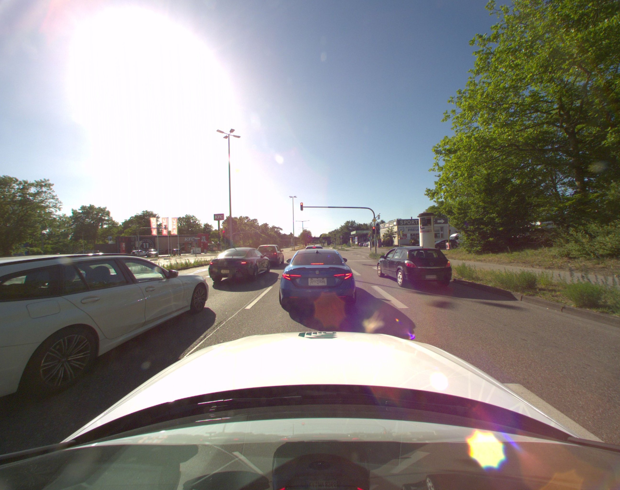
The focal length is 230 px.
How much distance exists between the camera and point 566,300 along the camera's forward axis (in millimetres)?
5310

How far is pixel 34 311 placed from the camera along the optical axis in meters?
2.32

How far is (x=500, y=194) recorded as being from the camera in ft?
47.1

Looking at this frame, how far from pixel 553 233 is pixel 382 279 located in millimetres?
8628

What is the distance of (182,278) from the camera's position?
4823mm

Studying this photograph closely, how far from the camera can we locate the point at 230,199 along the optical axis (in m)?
26.6

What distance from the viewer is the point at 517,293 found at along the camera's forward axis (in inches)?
250

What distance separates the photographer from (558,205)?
10054 mm

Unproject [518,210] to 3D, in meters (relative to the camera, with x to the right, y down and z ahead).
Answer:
(11.88, -1.89, 13.48)

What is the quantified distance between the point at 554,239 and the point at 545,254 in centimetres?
73

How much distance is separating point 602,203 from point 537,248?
11.9 feet

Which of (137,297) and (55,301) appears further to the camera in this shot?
(137,297)

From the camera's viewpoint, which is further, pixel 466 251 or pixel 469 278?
pixel 466 251

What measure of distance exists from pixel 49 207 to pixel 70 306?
29.3m

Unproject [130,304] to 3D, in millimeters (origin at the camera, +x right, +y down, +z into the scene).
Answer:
(-2679, 874, 3387)

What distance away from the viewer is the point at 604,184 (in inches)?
406

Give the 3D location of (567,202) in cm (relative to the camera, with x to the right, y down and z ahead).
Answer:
(1065, -172, 975)

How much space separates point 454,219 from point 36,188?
36542 mm

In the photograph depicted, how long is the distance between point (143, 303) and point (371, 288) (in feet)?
21.0

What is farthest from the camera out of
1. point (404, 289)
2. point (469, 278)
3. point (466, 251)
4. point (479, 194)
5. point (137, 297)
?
point (466, 251)

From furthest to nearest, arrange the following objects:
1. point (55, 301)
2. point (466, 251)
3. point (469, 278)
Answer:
point (466, 251), point (469, 278), point (55, 301)

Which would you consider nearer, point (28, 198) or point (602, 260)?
point (602, 260)

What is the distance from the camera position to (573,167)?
11.8m
